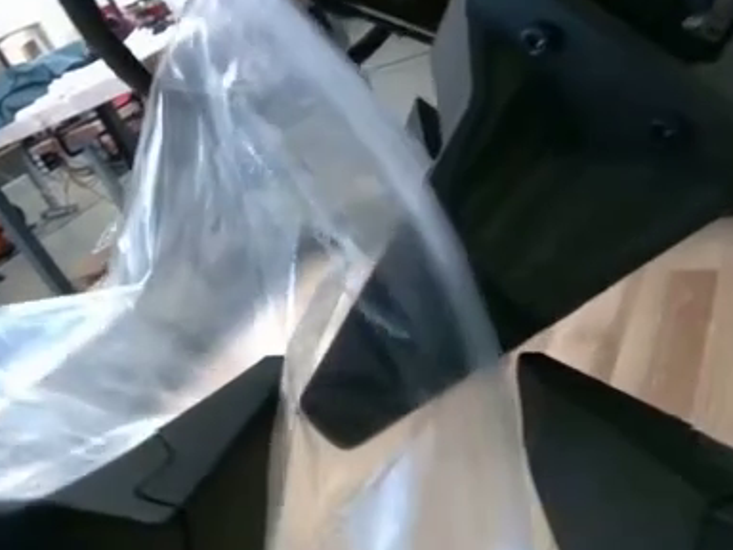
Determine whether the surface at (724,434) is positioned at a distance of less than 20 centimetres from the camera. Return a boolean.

False

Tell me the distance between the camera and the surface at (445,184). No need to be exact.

11 centimetres.

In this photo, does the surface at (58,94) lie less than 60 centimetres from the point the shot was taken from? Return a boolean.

False

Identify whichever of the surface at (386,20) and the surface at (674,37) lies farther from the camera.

The surface at (386,20).

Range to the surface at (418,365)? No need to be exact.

11 centimetres.

